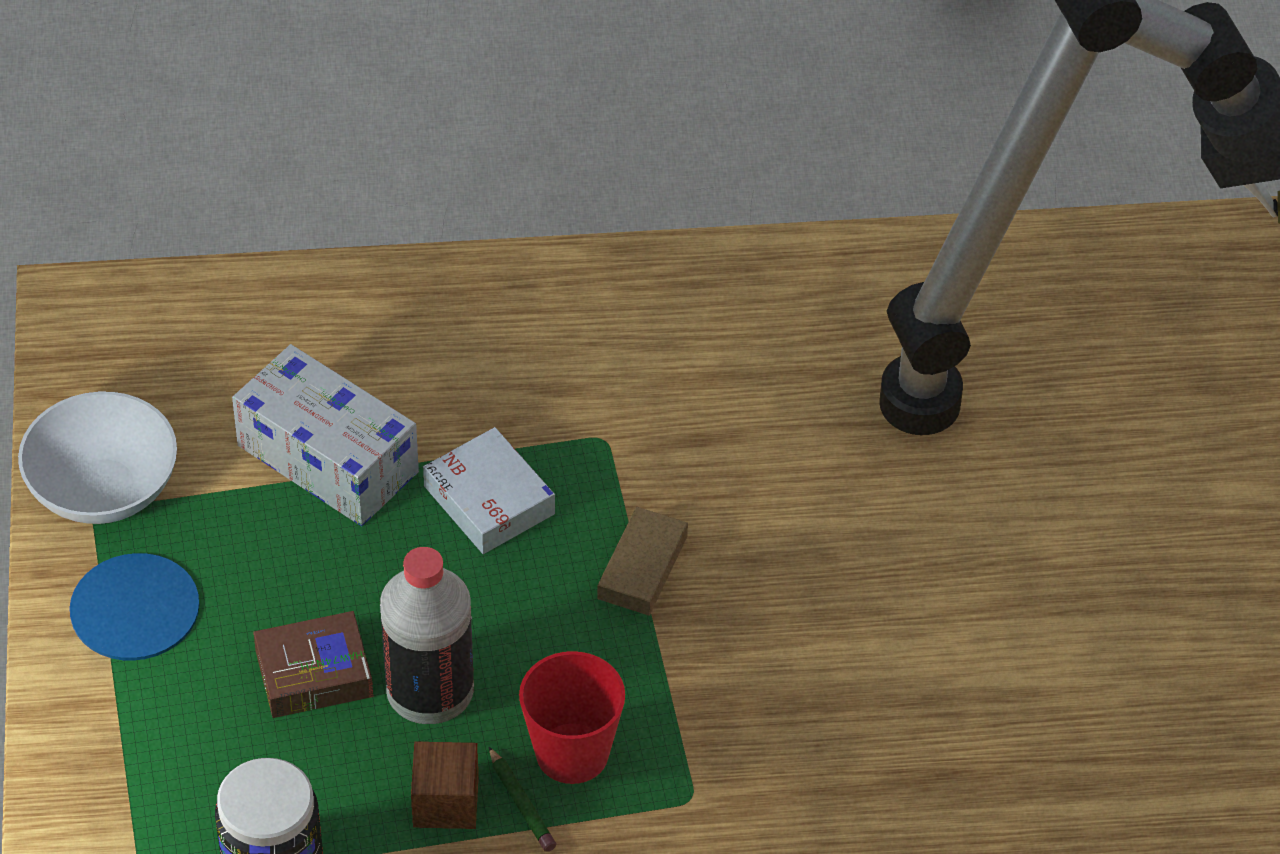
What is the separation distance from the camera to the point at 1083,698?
117.42 inches

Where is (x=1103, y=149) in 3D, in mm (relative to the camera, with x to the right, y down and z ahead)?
(532, -319, 4283)

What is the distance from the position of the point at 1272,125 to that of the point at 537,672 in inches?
28.49

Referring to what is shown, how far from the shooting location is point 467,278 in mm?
3251

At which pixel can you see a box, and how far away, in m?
(489, 490), 3.070 m

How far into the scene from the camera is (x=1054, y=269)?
128.61 inches

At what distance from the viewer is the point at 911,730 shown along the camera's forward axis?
296.1cm

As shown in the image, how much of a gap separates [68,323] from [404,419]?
0.34 meters

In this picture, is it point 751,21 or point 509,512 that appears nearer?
point 509,512

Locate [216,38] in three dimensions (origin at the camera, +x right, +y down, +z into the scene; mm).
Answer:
(-497, -456, 4376)

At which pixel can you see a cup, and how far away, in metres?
(572, 714), 2.949 metres

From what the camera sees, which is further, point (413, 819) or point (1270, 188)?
point (1270, 188)

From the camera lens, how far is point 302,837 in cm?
279.8

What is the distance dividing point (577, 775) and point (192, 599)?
360 mm

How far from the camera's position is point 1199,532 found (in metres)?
3.09

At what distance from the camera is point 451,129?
429.0cm

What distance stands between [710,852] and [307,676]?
350mm

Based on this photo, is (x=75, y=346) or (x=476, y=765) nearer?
(x=476, y=765)

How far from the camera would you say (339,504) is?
308.0 cm
